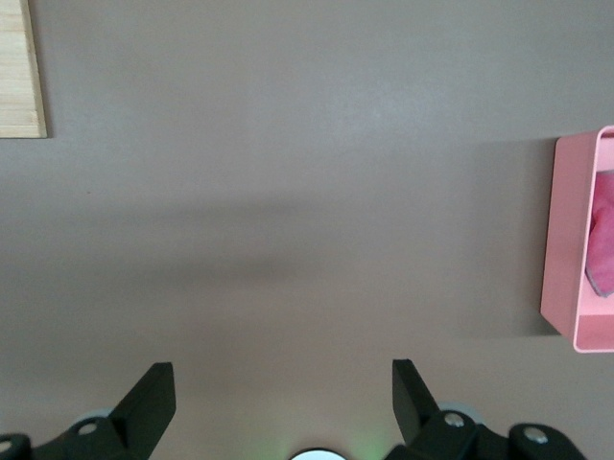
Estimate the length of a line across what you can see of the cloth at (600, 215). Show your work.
Physical size: about 20.6 cm
Endpoints: (600, 172), (600, 295)
Apparent size = 295 - 172 = 123 px
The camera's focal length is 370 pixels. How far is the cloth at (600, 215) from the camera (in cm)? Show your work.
Depth = focal length * physical size / apparent size = 370 * 20.6 / 123 = 62.0 cm
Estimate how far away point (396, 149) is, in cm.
58.3
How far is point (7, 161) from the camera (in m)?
0.60
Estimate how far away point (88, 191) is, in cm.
61.1
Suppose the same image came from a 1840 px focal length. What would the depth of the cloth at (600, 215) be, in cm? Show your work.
Depth = focal length * physical size / apparent size = 1840 * 20.6 / 123 = 308.2 cm
